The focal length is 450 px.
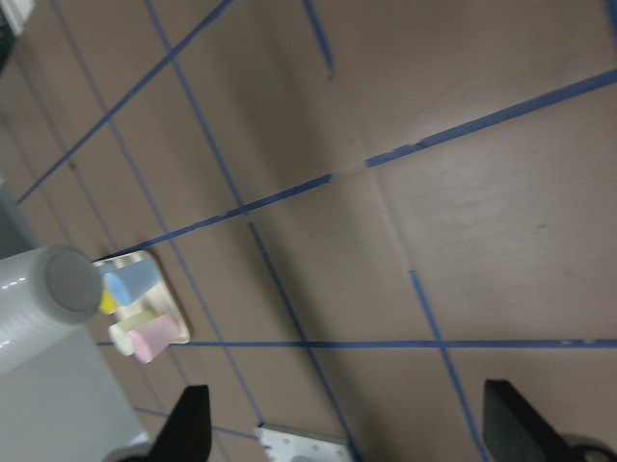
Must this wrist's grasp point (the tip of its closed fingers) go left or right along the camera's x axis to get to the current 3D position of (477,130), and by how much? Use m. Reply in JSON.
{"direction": "right", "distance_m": 0.142}

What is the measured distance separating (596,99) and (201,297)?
0.709m

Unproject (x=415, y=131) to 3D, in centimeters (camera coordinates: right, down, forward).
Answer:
(10.6, -10.1, 45.2)

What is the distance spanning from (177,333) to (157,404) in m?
0.437

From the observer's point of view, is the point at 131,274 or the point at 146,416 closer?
the point at 131,274

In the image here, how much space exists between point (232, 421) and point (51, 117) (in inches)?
29.98

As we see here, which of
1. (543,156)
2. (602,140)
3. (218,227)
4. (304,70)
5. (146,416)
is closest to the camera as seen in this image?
(602,140)

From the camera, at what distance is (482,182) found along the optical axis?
0.432 metres

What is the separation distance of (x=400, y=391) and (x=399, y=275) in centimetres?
19.2

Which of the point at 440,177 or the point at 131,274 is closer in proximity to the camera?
the point at 440,177

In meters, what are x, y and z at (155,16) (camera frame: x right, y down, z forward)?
(-0.212, -0.294, 0.613)

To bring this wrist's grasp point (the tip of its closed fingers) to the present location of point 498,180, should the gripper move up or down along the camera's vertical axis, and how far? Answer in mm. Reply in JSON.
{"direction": "up", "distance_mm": 105}

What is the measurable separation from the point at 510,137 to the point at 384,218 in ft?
0.548

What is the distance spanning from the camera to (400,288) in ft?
1.804

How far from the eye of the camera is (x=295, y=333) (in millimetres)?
723

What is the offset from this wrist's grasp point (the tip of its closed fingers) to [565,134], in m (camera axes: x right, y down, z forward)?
(0.200, -0.138, 0.211)

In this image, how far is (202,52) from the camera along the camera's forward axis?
1.931 feet

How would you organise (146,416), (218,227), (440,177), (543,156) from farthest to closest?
1. (146,416)
2. (218,227)
3. (440,177)
4. (543,156)

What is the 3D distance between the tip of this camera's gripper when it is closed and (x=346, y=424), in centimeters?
64.0

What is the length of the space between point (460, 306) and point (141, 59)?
56.8cm

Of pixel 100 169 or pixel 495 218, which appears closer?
pixel 495 218

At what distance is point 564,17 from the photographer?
33.9cm

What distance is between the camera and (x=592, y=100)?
0.350 metres

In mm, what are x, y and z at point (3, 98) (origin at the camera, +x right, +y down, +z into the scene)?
(-722, -312, 1048)

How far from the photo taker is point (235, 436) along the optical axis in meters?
1.037

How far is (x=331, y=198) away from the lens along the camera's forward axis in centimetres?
55.7

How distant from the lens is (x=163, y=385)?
1176 millimetres
